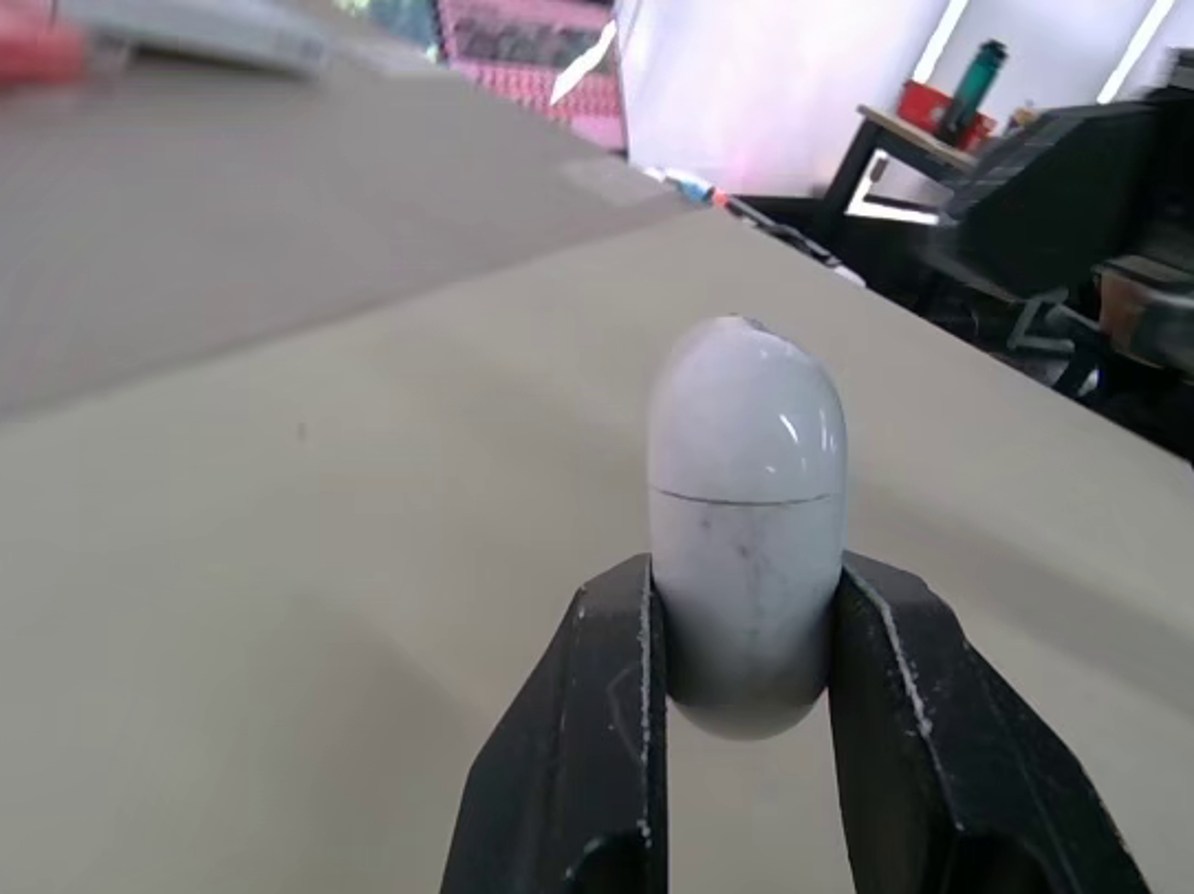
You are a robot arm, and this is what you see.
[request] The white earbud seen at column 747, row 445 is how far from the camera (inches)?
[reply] approx. 3.1 in
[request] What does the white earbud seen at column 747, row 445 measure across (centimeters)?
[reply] approx. 1.9 cm
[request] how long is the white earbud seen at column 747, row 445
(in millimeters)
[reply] approx. 42 mm
